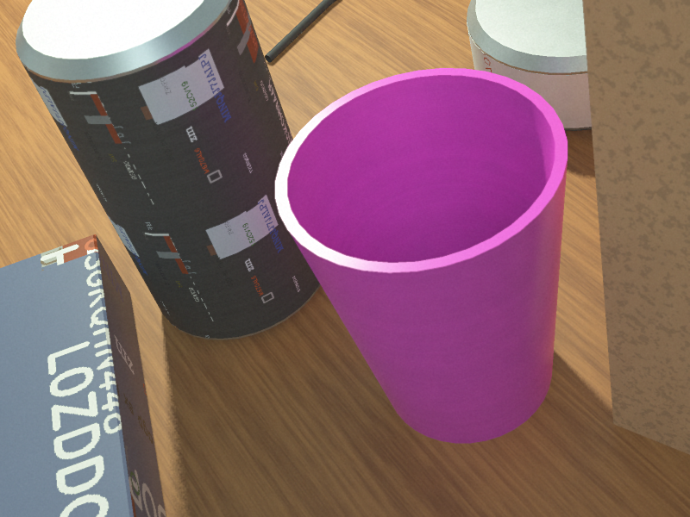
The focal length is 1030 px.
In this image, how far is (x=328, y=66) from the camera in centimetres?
45.6

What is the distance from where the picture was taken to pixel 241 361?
1.158ft

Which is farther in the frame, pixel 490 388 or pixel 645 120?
pixel 490 388

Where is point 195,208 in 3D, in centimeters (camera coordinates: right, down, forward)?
(-4.5, -1.5, 31.0)

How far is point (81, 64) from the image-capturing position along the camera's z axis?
275 mm

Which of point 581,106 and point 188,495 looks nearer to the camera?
point 188,495

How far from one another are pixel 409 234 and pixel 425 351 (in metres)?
0.060

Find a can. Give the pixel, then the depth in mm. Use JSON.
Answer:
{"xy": [177, 150], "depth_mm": 294}

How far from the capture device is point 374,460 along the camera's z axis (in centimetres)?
31.4

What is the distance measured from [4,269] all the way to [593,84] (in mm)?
229

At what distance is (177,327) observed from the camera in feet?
1.194

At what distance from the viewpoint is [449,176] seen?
307mm

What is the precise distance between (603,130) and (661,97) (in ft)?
0.060

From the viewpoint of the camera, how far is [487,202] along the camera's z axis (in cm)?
30.8

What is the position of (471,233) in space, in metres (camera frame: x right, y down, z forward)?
(0.039, -0.008, 0.320)

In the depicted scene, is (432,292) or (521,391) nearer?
(432,292)

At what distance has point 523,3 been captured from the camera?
0.395 metres

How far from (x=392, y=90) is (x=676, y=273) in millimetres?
95
